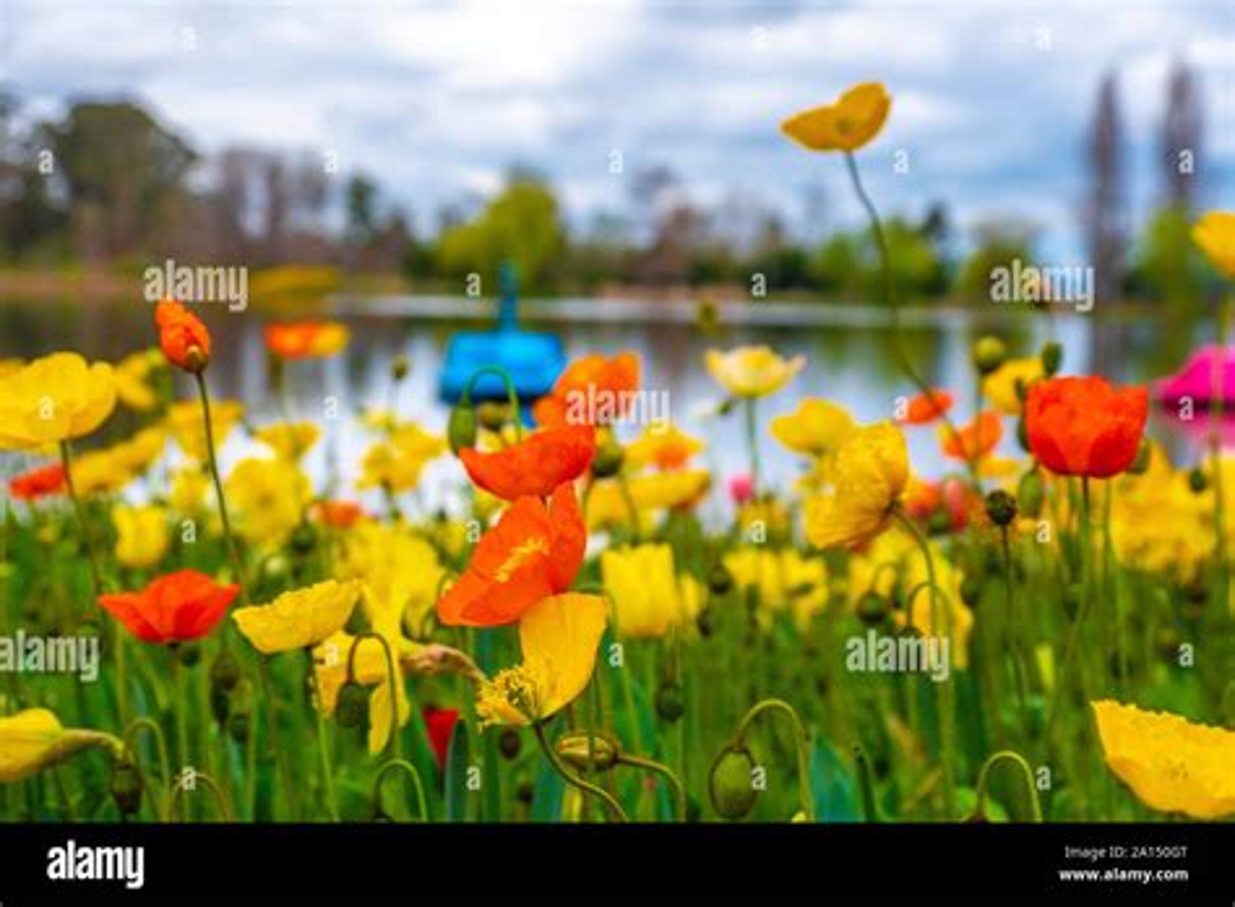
**Question:** So how far away from us is the yellow poppy flower seen at (545, 660) in this picture? (Unit: meters)
**Answer:** 1.06 meters

**Question:** Depth of the surface at (389, 470) from the viewer? (Unit: meters)
**Answer:** 1.82 meters

**Question:** What's the depth of the hairy flower stem seen at (894, 301) in this frame? (Unit: meters)
**Answer:** 1.29 meters

**Question:** Can you tell how far the orange poppy flower seen at (519, 561) is from the camera? (Unit: meters)
**Answer:** 1.05 meters

**Question:** The surface at (19, 736) nearer to the lens than the green stem seen at (939, 686)? Yes or no?
**Answer:** Yes

**Question:** Quick check: how far is the hairy flower stem seen at (894, 301) from the orange poppy flower seen at (519, 561)? (Unit: meters)
**Answer:** 0.32 meters

**Question:** Along the viewing direction, how far away is the surface at (879, 488)? (Unit: meters)
**Answer:** 1.18 meters

